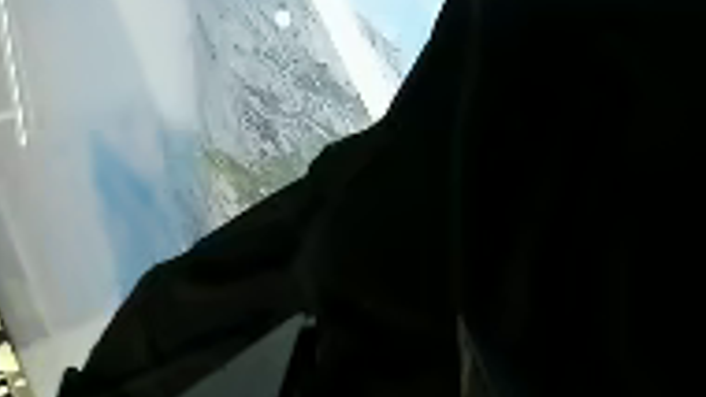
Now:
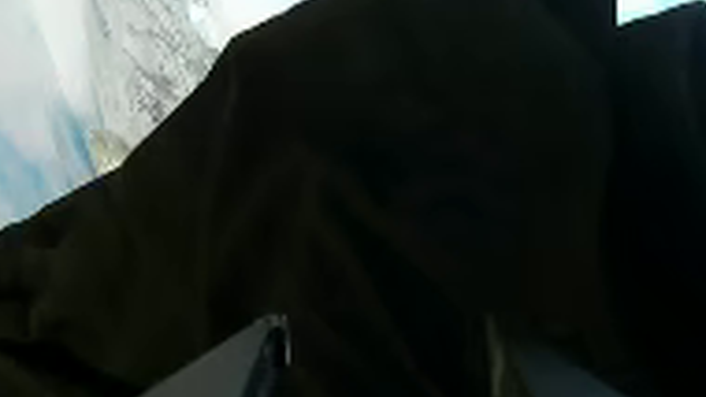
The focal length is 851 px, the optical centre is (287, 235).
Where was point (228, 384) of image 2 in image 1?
on the gripper
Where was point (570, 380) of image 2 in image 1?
on the gripper
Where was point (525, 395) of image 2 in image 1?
on the gripper
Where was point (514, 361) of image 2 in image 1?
on the gripper
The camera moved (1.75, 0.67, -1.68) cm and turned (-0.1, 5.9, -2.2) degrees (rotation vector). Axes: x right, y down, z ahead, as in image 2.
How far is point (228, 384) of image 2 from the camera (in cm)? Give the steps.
Same point in image 1: it moves with the camera, so can't triangulate
Estimated depth: about 13.5 cm
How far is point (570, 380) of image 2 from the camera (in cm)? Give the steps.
Same point in image 1: it moves with the camera, so can't triangulate
Estimated depth: about 13.6 cm
